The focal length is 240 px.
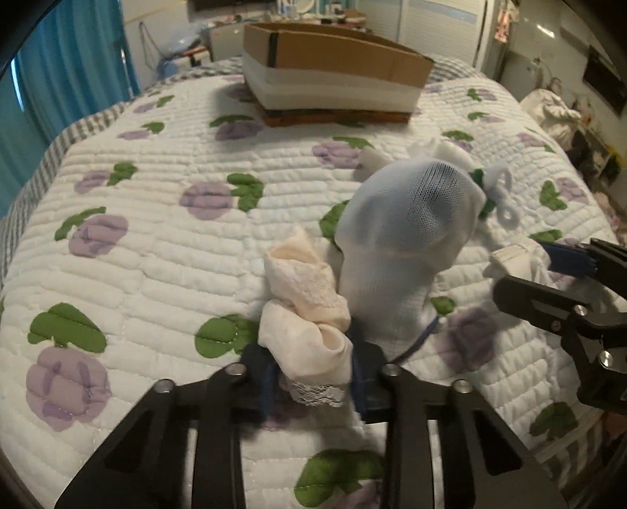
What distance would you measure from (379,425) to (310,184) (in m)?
0.17

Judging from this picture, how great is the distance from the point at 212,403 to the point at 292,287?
0.181 feet

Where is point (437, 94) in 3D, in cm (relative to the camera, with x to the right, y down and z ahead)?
(23.5, -31.5, 32.2)

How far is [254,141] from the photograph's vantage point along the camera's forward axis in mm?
216

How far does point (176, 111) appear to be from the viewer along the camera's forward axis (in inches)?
9.65

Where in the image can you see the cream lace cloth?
(306, 313)

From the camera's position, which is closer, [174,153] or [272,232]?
[272,232]

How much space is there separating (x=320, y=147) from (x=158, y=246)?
0.17 m

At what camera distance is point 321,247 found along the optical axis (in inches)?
6.10

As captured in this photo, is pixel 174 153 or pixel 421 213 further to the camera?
pixel 174 153

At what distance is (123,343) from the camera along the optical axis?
82 mm

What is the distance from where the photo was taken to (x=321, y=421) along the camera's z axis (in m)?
0.09

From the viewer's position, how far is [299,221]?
16.8 cm

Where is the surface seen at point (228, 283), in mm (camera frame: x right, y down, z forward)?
(-48, 12, 134)

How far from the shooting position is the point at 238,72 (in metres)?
0.32

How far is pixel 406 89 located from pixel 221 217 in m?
0.27

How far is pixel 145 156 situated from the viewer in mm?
184
